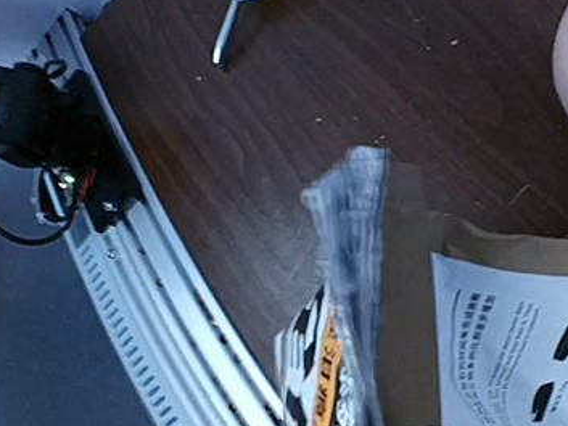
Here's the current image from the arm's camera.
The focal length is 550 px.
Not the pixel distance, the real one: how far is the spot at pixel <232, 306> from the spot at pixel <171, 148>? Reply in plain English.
Best guess: 6.5 inches.

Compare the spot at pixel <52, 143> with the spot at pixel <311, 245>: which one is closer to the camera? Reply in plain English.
The spot at pixel <311, 245>, it seems.

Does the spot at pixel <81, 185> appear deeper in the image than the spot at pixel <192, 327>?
yes

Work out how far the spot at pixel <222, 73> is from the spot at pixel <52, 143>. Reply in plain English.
The distance is about 7.1 inches.

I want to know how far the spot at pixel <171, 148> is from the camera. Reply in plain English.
Somewhere near 20.4 inches.

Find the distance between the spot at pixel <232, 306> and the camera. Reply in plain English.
It's roughly 18.0 inches from the lens.

